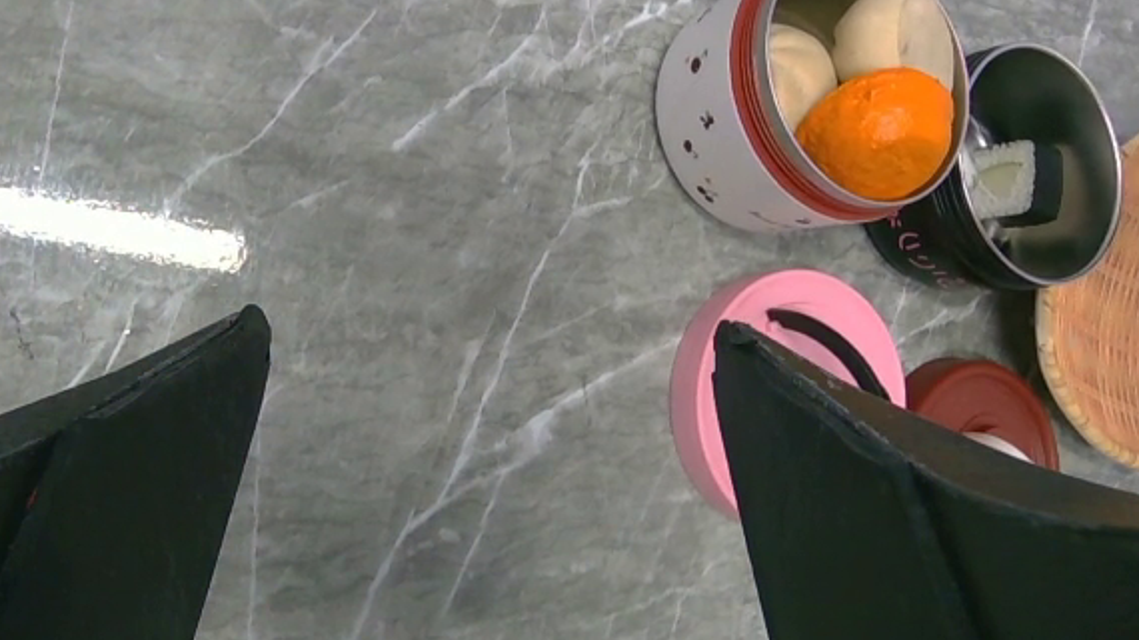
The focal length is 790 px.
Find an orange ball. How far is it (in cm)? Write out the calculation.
Pixel: (878, 135)
Opposite edges: (834, 181), (934, 80)
Size in the image = √((934 − 834)² + (181 − 80)²) = 142 px
True size ≈ 5.2 cm
Distance = focal length × true size ÷ size in the image = 790 × 5.2 ÷ 142 = 28.9 cm
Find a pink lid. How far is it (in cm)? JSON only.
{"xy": [816, 295], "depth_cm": 36.6}
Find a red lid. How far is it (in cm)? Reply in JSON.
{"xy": [958, 395], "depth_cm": 39.9}
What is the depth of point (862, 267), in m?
0.404
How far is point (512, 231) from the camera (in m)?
0.333
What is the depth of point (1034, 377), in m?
0.443
